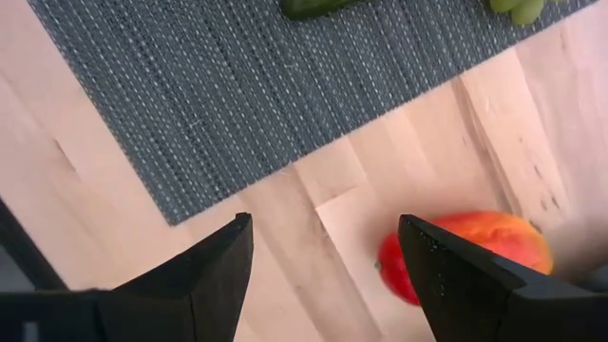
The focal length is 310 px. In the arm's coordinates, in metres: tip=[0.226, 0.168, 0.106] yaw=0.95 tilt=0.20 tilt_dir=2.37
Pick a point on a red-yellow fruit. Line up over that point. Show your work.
Red-yellow fruit: pixel (505, 237)
Spot straight below the gripper: (309, 171)
Error right in the image ≈ 0.126 m
Error up in the image ≈ -0.037 m
Image right, in the arm's axes = (cos(yaw), sin(yaw)) = (cos(0.95), sin(0.95)) = (0.582, 0.813)
Image up, in the arm's axes = (-sin(yaw), cos(yaw)) = (-0.813, 0.582)
Move = error right × image right + error up × image up = 0.126 × (0.582, 0.813) + (-0.037) × (-0.813, 0.582) = (0.103, 0.081) m
New position = tip + move = (0.226, 0.168) + (0.103, 0.081) = (0.329, 0.249) m
Length of the move = √(0.103² + 0.081²) = 0.131 m
Lined up already (within 0.02 m)? 0.131 ≥ 0.02, so no
